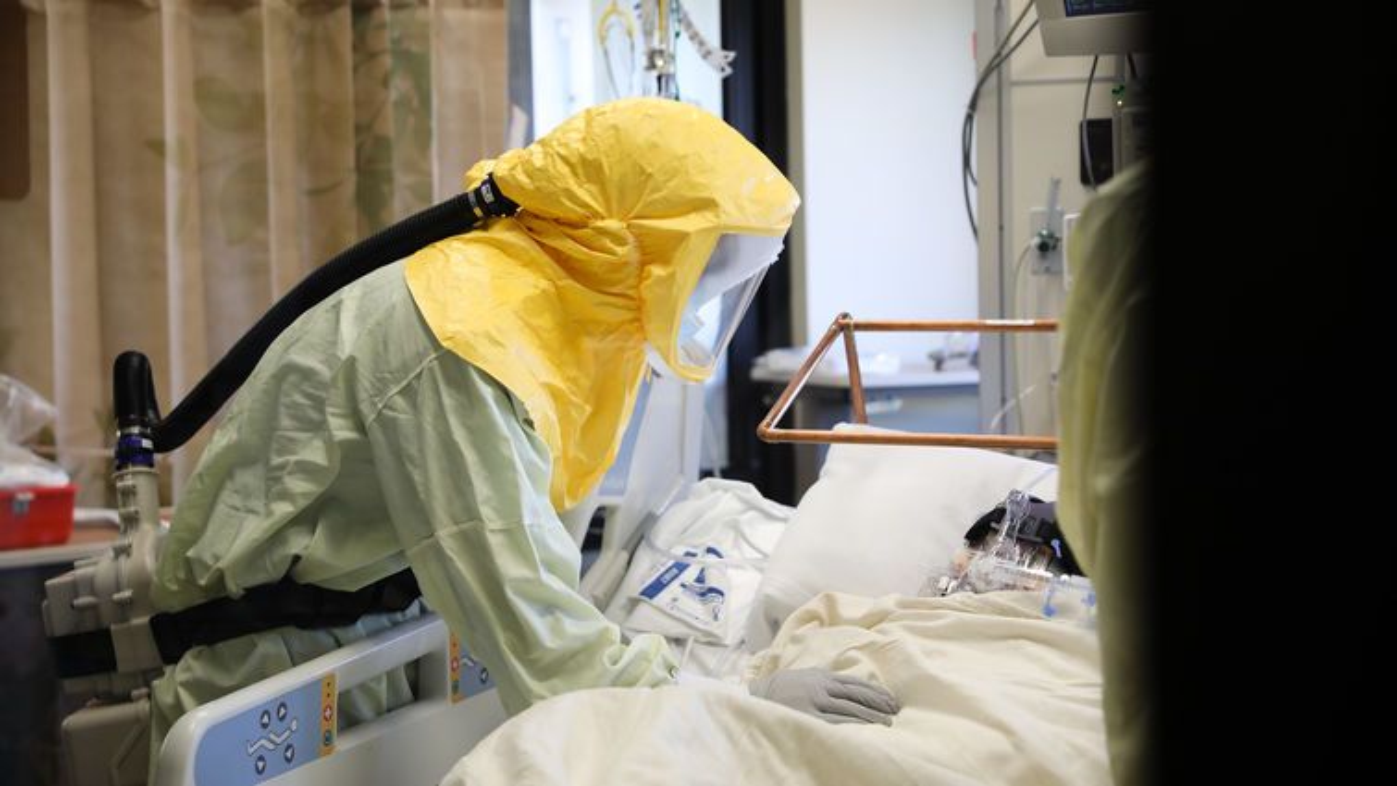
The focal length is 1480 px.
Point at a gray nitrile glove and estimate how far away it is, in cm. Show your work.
Pixel: (828, 696)
Edge pixels: (752, 683), (900, 709)
Apparent size = sqrt((900 - 752)**2 + (709 - 683)**2) = 150 px
Actual size ~ 20.0 cm
Distance from the camera = focal length * actual size / apparent size = 1480 * 20.0 / 150 = 197.3 cm
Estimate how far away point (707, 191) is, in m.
2.19
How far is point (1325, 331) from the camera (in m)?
0.86
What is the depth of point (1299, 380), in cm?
86.6
